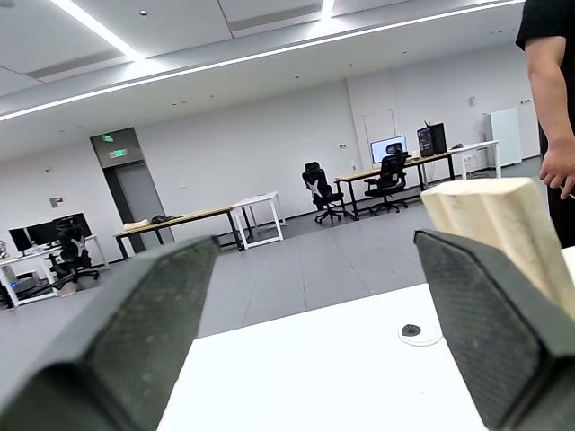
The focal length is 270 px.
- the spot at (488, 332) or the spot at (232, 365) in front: spot at (488, 332)
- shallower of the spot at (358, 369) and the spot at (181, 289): spot at (181, 289)
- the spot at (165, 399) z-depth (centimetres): 7
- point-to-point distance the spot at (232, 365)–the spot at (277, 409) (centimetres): 12
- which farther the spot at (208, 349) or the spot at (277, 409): spot at (208, 349)
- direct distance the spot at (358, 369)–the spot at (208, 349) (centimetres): 26
